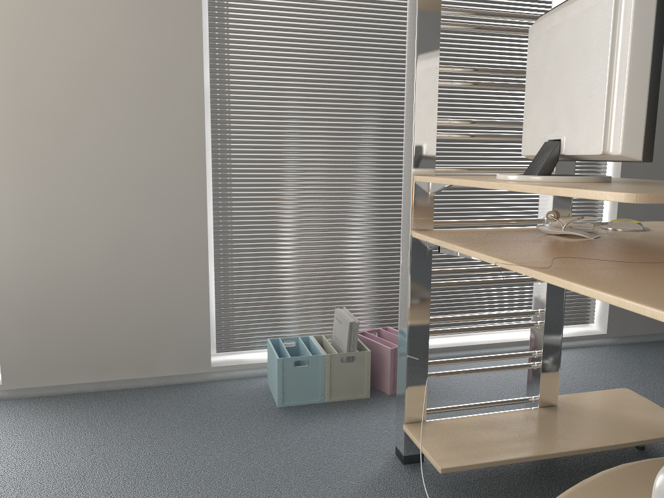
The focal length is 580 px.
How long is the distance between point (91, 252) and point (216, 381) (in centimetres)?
73

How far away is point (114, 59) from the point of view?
2166 millimetres

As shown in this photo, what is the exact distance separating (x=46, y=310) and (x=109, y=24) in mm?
1120

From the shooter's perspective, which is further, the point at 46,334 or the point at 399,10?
the point at 399,10

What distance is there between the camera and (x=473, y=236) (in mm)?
1538

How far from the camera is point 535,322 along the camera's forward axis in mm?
1858

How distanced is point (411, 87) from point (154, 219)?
1.20m

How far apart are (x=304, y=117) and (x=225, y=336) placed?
1.01 metres

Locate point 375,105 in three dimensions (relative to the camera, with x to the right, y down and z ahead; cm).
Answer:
(19, -63, 253)

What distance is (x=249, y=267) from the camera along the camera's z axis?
8.18 feet

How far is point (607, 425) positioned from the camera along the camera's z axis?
1751 millimetres

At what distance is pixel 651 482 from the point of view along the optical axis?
1.19m

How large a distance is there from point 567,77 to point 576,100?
0.24 feet

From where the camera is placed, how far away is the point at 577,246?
4.52 ft

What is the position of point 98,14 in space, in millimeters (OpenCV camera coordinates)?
(-864, -868, 2130)

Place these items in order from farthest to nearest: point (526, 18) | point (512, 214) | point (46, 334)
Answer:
point (512, 214)
point (46, 334)
point (526, 18)

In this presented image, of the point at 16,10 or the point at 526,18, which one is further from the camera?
the point at 16,10

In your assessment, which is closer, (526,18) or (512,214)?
(526,18)

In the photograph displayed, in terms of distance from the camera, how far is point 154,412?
2130mm

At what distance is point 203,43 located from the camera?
7.78ft

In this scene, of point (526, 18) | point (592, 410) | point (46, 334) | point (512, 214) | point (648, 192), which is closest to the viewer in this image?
point (648, 192)

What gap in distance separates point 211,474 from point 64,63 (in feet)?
5.09

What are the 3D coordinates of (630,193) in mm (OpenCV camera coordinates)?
(440, -82, 847)
